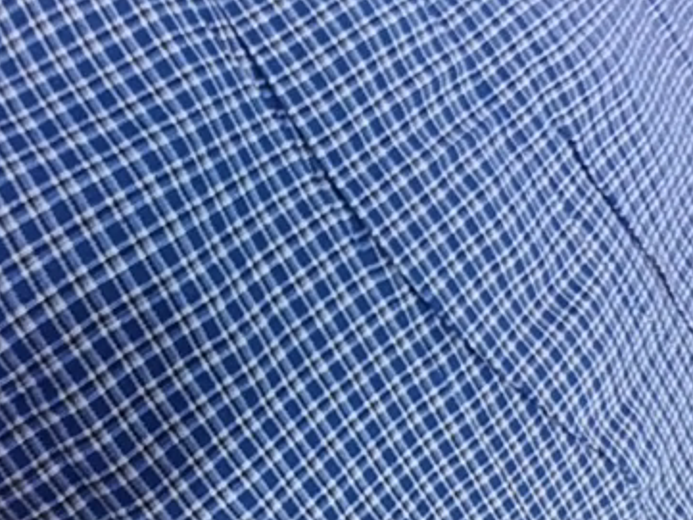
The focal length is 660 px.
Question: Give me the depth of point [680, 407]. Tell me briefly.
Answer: Approximately 8.4 in.

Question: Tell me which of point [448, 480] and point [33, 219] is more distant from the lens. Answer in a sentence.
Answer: Point [448, 480] is the more distant one.

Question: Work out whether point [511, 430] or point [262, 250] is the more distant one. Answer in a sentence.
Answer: Point [511, 430] is further.

